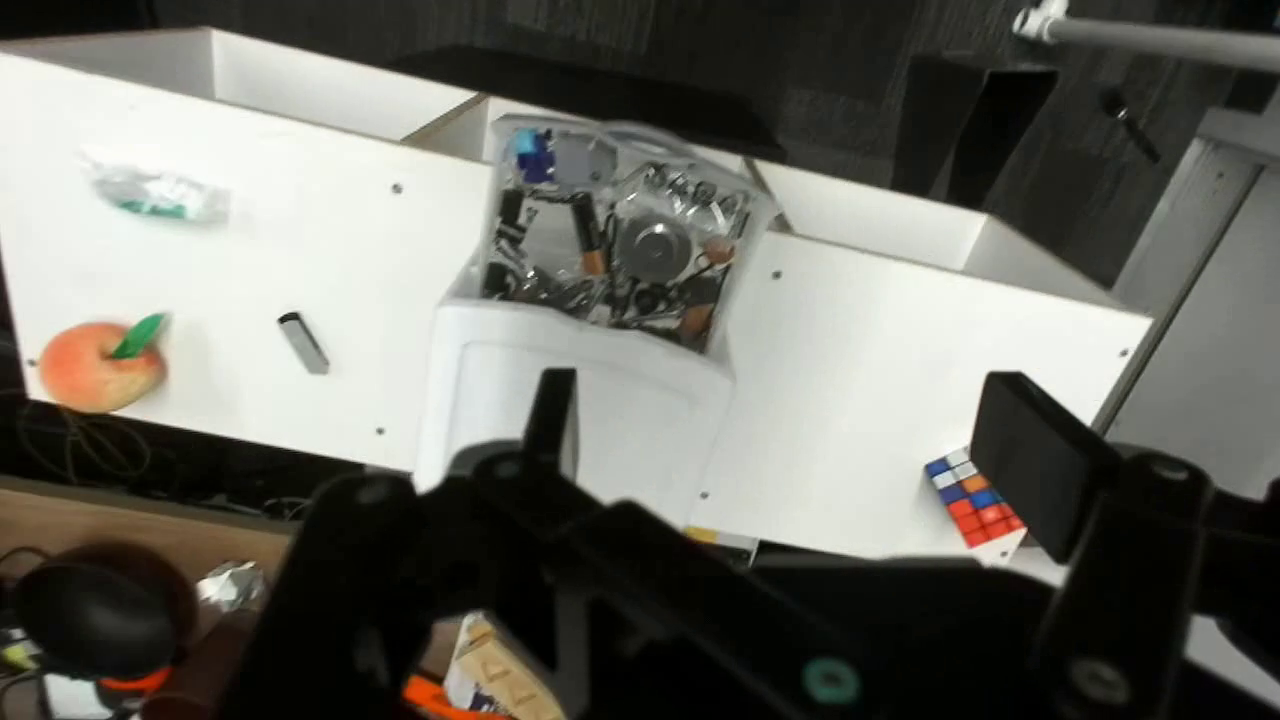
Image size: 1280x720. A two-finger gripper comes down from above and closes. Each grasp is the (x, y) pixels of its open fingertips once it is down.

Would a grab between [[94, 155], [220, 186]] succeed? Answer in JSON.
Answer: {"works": false, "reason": "slips"}

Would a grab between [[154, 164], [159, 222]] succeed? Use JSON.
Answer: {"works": true}

